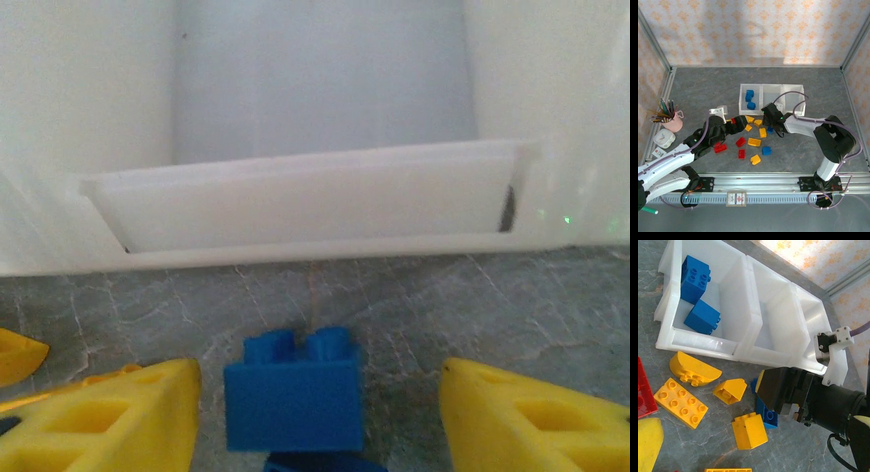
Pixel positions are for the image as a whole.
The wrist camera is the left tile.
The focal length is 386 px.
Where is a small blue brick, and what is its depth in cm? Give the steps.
Position in the image: (292, 388)
Edges: (224, 391), (362, 388)
Span in pixels = √((362 − 224)² + (391 − 388)²) = 138 px
True span ≈ 3.2 cm
Depth = focal length × true span ÷ span in pixels = 386 × 3.2 ÷ 138 = 9.0 cm
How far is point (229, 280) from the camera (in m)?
0.125
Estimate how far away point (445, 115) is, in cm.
12.1
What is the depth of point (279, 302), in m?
0.122
